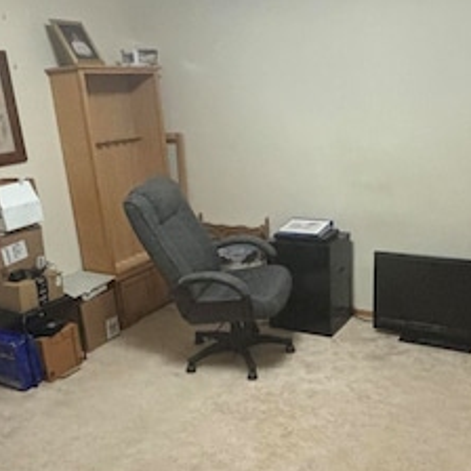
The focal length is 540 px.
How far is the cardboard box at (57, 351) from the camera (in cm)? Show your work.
Edge pixels: (56, 330), (67, 376)
Physical size ≈ 27.1 cm
Size in pixels = √((67 − 56)² + (376 − 330)²) = 47 px
Distance from the camera = focal length × physical size / size in pixels = 540 × 27.1 / 47 = 311.4 cm
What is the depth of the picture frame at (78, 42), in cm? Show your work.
Edge pixels: (48, 20), (104, 63)
Physical size ≈ 43.6 cm
Size in pixels = √((104 − 48)² + (63 − 20)²) = 71 px
Distance from the camera = focal length × physical size / size in pixels = 540 × 43.6 / 71 = 331.6 cm
